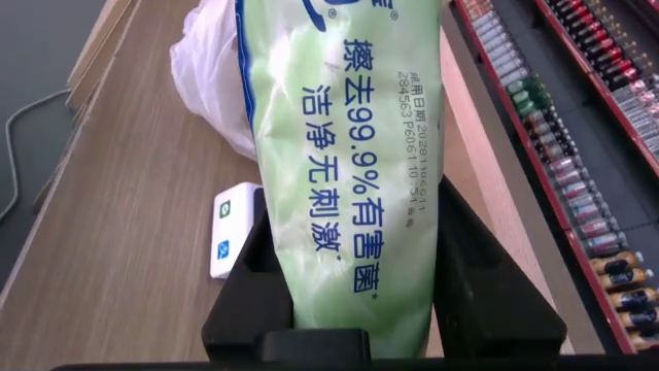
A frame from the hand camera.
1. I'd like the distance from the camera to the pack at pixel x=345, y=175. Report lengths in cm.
7.2 centimetres.
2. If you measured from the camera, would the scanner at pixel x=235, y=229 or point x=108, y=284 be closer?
Point x=108, y=284.
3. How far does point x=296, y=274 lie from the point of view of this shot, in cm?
7.6 centimetres.
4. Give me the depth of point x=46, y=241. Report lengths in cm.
25.7 centimetres.
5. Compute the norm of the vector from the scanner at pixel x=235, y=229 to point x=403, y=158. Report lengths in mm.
288 millimetres.
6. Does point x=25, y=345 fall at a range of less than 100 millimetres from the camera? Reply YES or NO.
NO.
